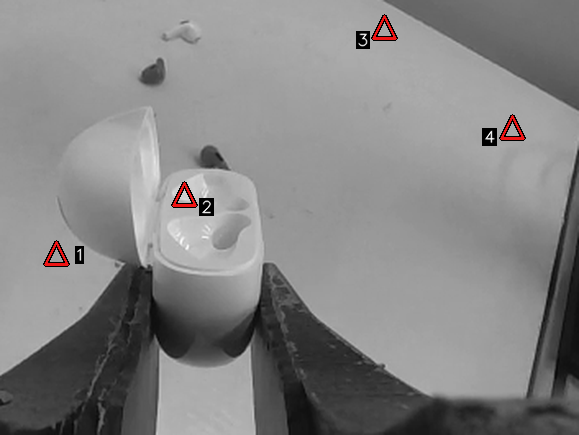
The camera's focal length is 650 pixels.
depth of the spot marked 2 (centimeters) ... 13
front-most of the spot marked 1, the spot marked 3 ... spot marked 1
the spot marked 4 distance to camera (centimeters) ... 63
